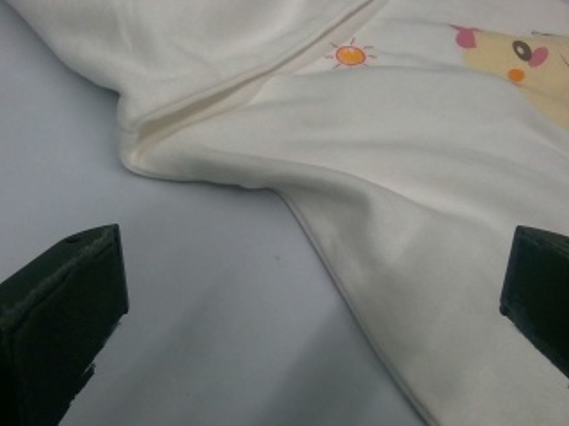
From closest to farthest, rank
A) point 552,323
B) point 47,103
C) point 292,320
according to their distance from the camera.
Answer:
point 552,323, point 292,320, point 47,103

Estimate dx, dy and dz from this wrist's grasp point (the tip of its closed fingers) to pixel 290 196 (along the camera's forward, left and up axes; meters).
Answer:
(0.034, 0.006, 0.014)

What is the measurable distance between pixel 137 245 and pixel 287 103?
0.09m

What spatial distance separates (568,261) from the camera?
2.86 inches

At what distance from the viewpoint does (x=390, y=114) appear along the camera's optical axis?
0.17 metres

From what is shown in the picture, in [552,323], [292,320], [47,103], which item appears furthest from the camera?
[47,103]

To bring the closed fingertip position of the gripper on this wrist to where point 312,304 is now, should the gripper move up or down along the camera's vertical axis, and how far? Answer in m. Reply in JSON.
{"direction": "down", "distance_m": 0.024}

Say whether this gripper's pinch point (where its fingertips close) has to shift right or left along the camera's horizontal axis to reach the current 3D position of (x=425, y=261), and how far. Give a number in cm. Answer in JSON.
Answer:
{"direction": "right", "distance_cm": 4.3}

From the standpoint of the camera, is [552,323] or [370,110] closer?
[552,323]

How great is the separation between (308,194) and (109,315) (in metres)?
0.08

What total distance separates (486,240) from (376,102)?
7.6 cm

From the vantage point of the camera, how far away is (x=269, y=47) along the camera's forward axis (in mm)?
172

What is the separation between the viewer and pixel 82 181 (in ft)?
0.47

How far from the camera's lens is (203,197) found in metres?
0.15

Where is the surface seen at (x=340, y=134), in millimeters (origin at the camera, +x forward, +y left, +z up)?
(165, -24, 34)

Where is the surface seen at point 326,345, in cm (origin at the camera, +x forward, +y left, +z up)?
(12.6, -1.4, -4.3)

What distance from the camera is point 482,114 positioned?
0.19 m

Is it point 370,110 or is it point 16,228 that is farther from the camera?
point 370,110

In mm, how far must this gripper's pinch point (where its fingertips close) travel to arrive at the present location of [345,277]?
30

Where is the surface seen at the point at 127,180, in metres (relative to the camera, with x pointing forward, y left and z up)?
(0.145, 0.059, 0.012)

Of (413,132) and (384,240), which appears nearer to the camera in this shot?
(384,240)

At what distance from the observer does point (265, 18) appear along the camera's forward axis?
0.17m

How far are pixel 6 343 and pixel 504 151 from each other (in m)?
0.19

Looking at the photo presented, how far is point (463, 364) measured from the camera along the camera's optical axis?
12.8 cm

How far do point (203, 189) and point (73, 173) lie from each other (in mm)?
49

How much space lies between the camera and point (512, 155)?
177mm

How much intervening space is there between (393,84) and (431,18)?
0.247ft
